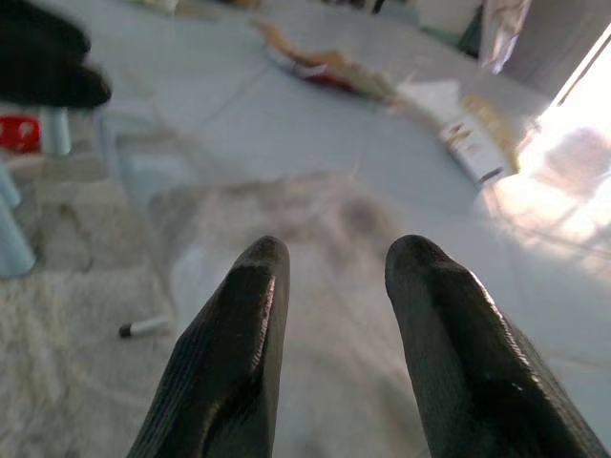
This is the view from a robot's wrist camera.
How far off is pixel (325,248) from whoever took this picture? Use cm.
About 20.1cm.
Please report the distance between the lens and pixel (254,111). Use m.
0.298m.
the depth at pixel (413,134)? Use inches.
14.3in from the camera.
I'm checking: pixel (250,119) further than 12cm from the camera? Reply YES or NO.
YES.
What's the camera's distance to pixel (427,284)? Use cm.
Roughly 7.5cm from the viewpoint.
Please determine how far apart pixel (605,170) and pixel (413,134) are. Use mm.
My estimate is 307mm.
